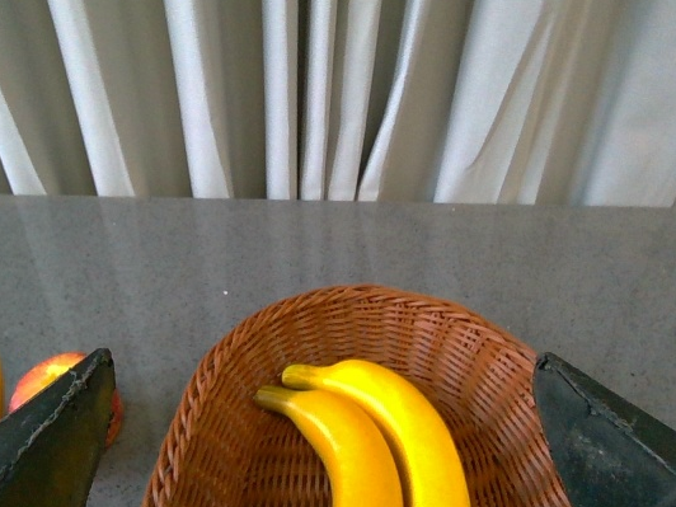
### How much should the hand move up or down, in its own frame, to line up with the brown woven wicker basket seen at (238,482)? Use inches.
8.2 down

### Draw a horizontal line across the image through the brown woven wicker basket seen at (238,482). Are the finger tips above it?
yes

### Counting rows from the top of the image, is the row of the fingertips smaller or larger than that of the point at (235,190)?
larger

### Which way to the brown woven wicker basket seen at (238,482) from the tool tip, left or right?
left

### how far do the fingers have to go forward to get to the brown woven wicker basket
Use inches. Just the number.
4.8

